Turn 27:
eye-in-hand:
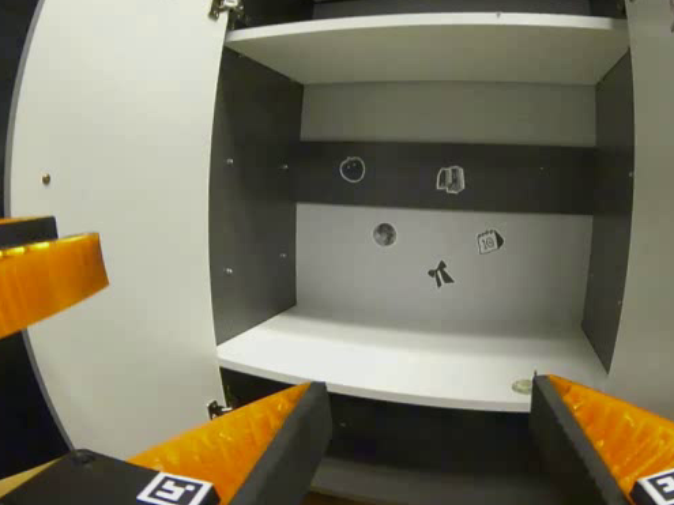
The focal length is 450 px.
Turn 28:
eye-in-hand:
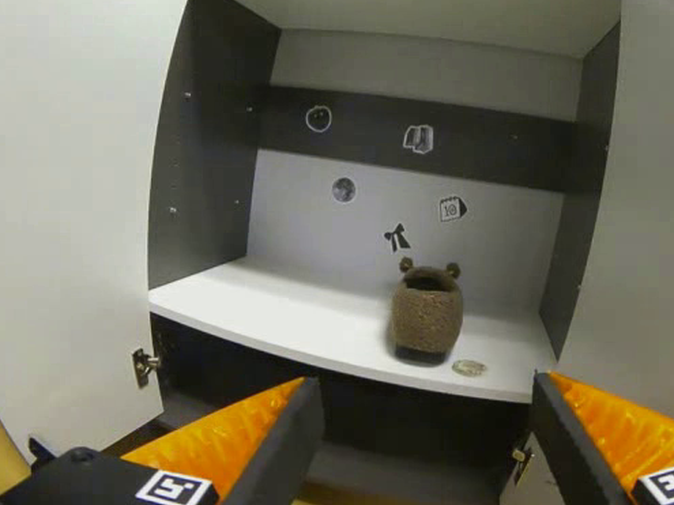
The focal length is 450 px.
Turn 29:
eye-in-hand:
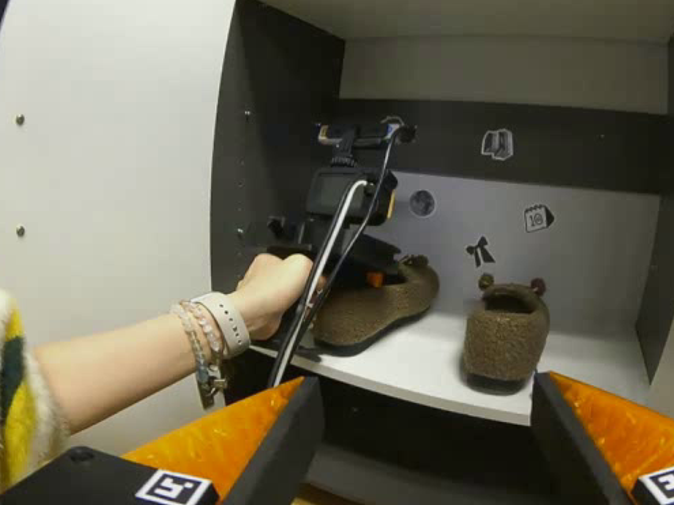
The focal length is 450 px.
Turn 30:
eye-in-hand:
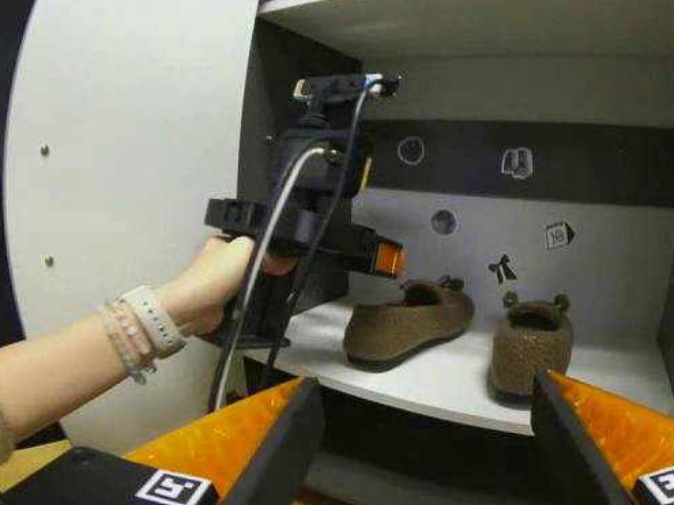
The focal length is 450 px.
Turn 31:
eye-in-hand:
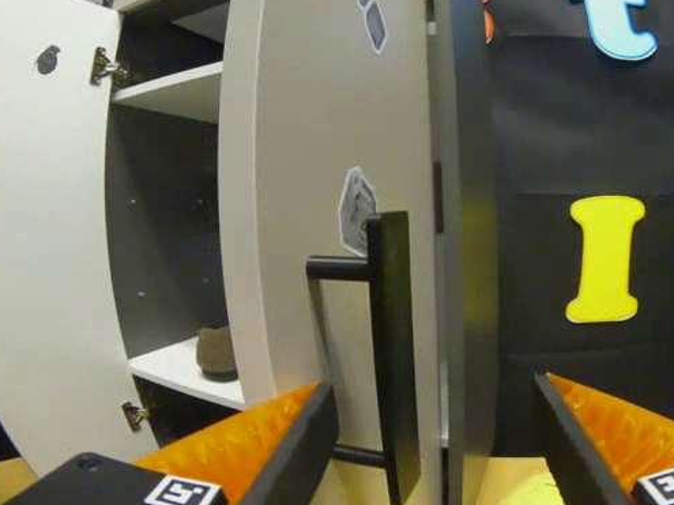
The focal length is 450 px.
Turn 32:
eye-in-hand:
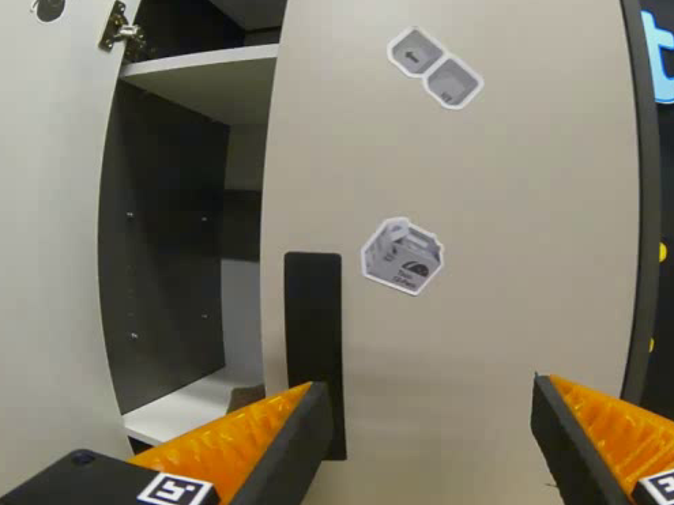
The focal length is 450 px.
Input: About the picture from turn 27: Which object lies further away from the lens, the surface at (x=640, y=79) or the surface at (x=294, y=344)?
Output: surface at (x=294, y=344)
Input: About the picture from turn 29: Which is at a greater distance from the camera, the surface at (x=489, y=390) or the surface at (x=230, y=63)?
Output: surface at (x=230, y=63)
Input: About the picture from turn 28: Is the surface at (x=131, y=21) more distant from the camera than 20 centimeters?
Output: Yes
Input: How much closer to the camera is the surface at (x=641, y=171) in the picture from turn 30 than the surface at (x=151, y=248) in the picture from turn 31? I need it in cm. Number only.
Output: 23.0
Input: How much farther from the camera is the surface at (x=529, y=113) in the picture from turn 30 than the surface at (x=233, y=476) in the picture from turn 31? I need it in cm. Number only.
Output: 43.7
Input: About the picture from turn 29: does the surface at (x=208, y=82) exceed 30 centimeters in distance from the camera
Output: Yes
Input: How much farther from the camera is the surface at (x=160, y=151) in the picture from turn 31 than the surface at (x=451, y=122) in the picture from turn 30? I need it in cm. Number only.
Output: 9.5
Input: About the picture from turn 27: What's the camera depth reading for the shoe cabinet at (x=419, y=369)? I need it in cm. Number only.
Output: 51.5
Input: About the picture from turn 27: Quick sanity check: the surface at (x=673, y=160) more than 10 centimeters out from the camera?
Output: Yes
